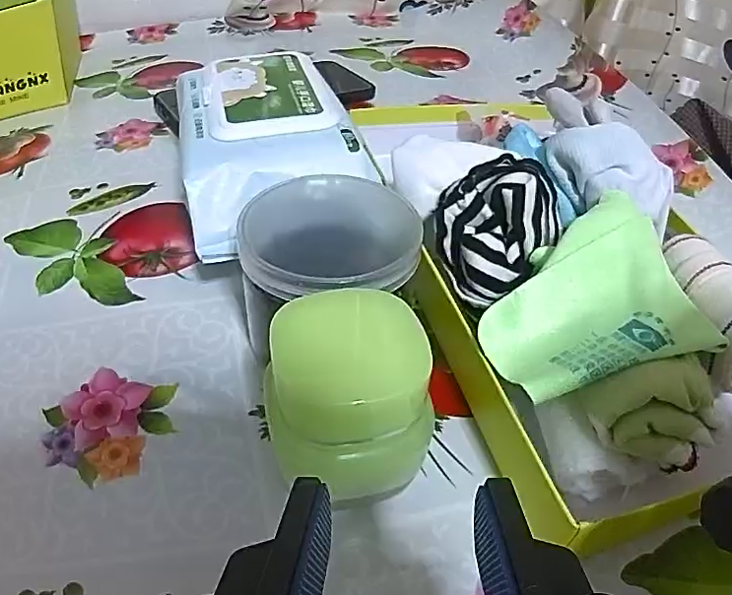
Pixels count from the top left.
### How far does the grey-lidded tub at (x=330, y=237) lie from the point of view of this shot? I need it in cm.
23.5 centimetres

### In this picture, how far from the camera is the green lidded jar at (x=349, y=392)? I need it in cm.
16.8 centimetres

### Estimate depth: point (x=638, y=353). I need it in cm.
19.0 centimetres

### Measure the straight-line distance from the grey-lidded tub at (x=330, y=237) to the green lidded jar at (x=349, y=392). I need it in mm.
84 millimetres

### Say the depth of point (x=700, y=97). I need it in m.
0.765 metres

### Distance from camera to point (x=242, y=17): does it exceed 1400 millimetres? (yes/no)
No

